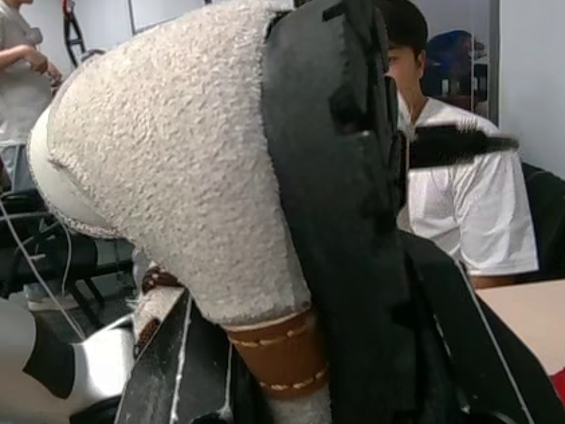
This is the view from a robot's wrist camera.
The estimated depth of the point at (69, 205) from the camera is 8.0 centimetres.
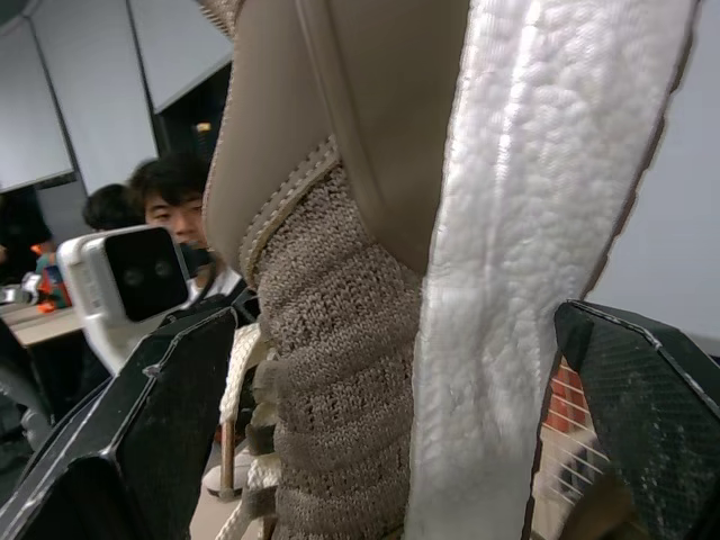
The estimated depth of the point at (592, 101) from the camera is 8.3 centimetres.
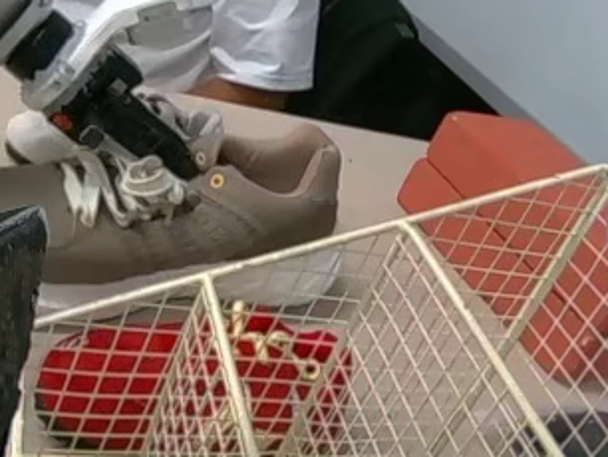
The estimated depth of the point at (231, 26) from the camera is 87.2 centimetres.
